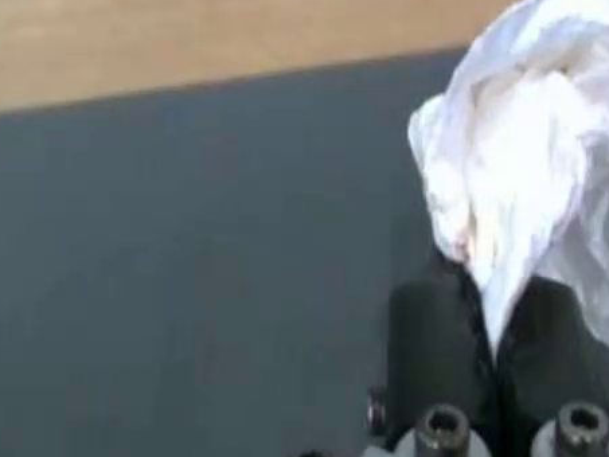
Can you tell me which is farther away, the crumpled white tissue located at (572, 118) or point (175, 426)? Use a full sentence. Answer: Of the two, the crumpled white tissue located at (572, 118) and point (175, 426), the farther is point (175, 426).
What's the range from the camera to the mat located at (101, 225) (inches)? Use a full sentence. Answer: The camera is separated from the mat located at (101, 225) by 7 inches.
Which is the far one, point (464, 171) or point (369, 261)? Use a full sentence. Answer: Between point (464, 171) and point (369, 261), the more distant from the lens is point (369, 261).
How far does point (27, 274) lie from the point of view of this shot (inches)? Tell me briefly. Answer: The photo places point (27, 274) at a depth of 7 inches.
